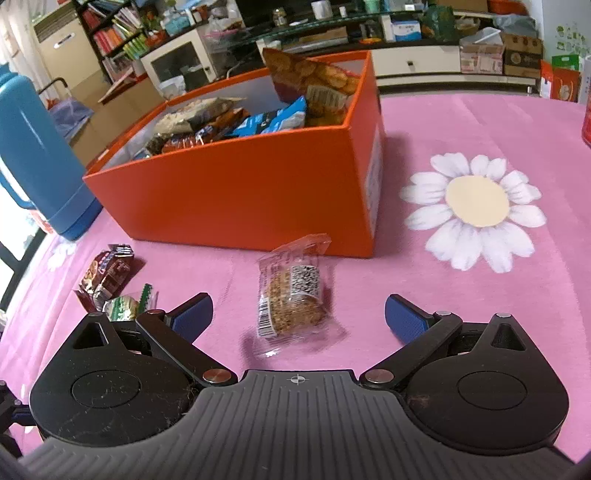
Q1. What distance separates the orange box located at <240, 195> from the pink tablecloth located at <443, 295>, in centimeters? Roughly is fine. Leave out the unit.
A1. 15

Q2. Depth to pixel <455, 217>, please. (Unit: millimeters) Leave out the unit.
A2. 196

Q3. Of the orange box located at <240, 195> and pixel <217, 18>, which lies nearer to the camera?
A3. orange box located at <240, 195>

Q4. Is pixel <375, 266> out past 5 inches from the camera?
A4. Yes.

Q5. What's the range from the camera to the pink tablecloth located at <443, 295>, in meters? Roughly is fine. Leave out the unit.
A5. 0.16

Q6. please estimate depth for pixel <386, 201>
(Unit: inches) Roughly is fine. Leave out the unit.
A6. 9

